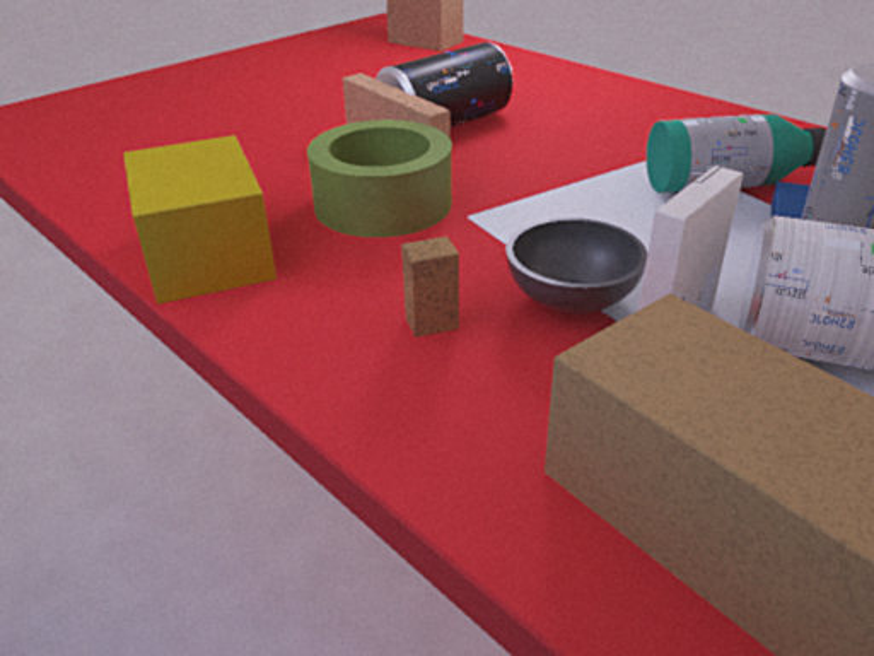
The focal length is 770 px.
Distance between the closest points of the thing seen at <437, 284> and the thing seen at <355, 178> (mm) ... 103 mm
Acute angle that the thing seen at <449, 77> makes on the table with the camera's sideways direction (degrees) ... 39°
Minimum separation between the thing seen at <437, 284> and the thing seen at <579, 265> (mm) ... 35 mm
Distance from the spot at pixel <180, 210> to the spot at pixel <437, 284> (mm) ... 163 mm
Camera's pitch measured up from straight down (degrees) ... 54°
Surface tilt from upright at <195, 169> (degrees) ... 90°
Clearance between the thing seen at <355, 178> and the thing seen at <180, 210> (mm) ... 47 mm
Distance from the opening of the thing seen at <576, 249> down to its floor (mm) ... 32 mm
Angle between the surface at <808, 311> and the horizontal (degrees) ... 78°
